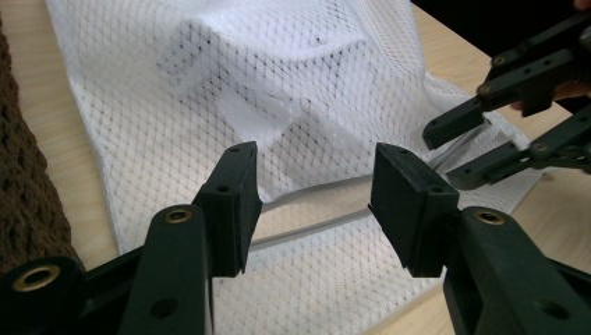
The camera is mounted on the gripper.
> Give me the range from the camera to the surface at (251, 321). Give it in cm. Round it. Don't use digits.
Sixteen centimetres.
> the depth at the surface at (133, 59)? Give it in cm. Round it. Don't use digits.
Nineteen centimetres.
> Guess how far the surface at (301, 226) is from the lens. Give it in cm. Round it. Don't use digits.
Twenty centimetres.
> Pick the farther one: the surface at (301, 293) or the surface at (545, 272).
The surface at (301, 293).
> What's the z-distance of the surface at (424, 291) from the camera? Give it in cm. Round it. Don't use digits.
Nineteen centimetres.
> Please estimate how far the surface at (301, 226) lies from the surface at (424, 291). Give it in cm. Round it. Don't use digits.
Nine centimetres.
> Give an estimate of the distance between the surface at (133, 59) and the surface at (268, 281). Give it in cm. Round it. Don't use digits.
Sixteen centimetres.
